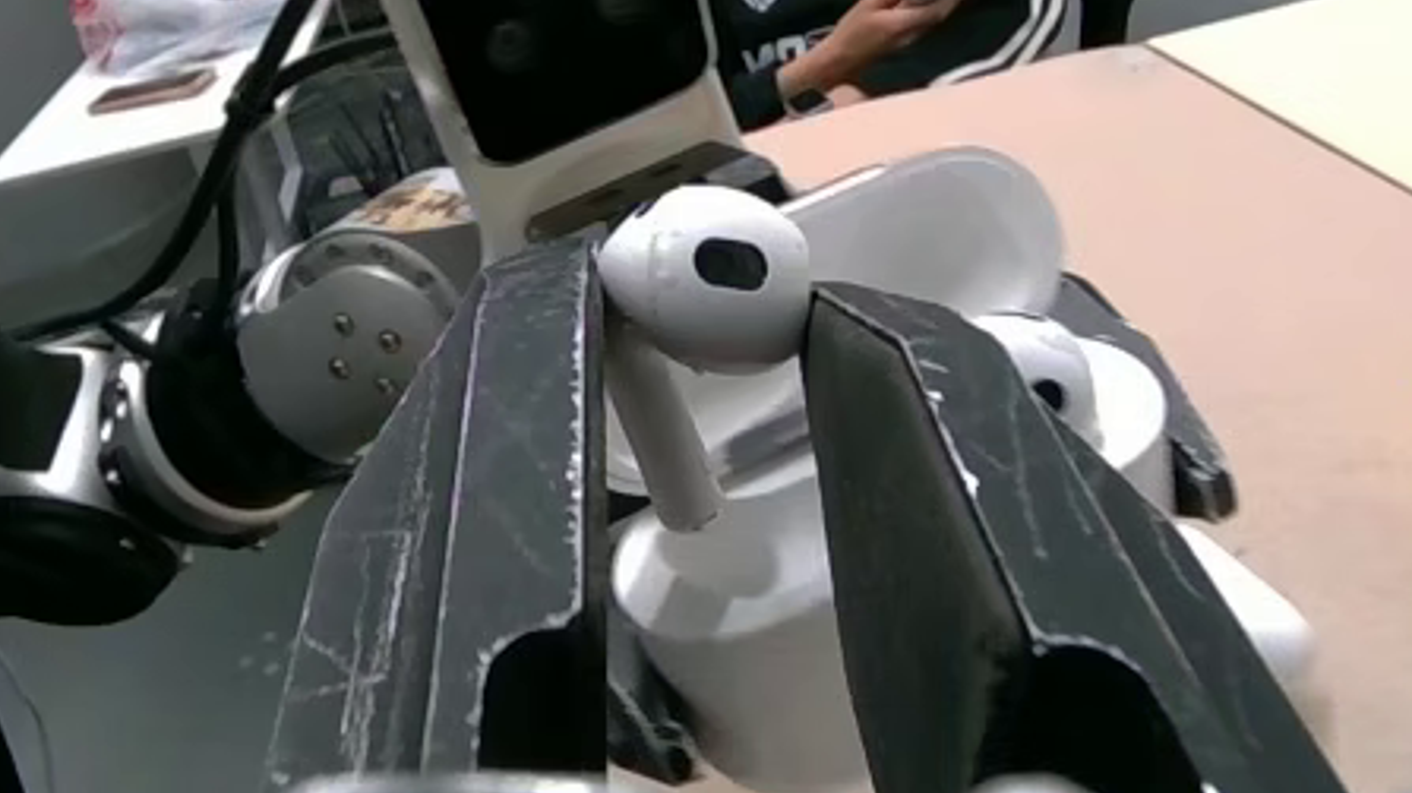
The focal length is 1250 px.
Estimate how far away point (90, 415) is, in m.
0.328
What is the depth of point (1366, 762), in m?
0.278
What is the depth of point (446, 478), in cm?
6.7
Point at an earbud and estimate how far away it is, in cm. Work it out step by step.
Location: (706, 273)
Edge pixels: (706, 187), (706, 371)
Apparent size = 371 - 187 = 184 px
Physical size: about 1.5 cm
Distance from the camera = focal length * physical size / apparent size = 1250 * 1.5 / 184 = 10.2 cm
